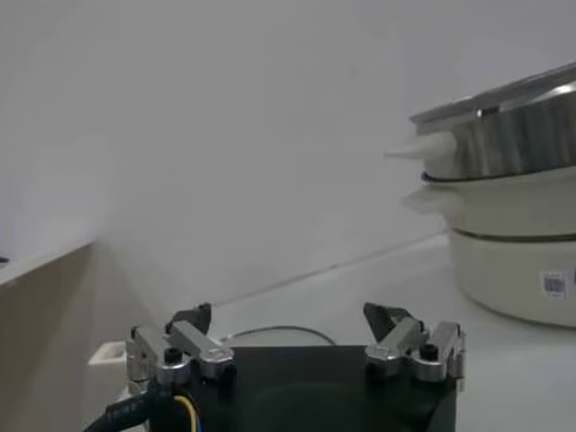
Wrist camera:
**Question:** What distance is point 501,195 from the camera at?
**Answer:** 34.0 cm

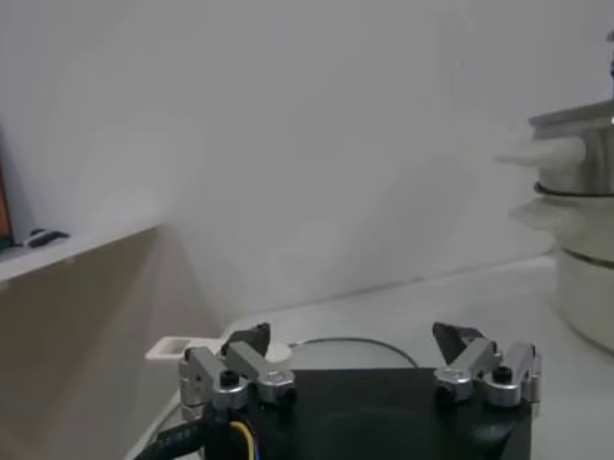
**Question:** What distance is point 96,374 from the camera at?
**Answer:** 82.2 cm

